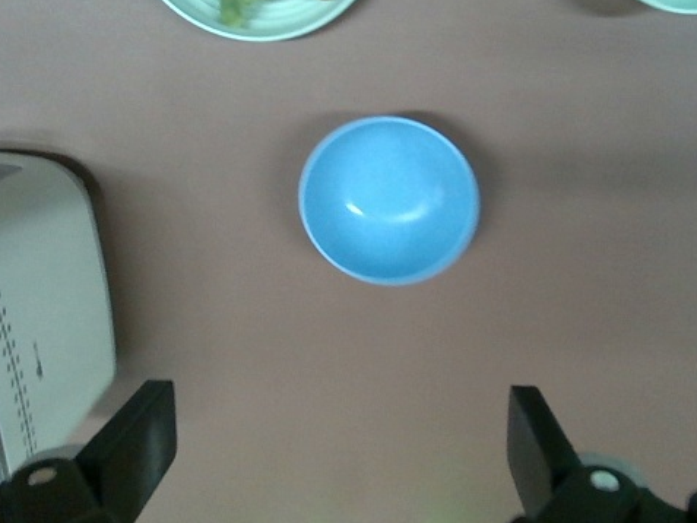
For the fingertips to meet the blue bowl at (389, 189), what sideways, vertical and forward/back shift is required? Answer: 0.019 m right, 0.046 m up, 0.309 m forward
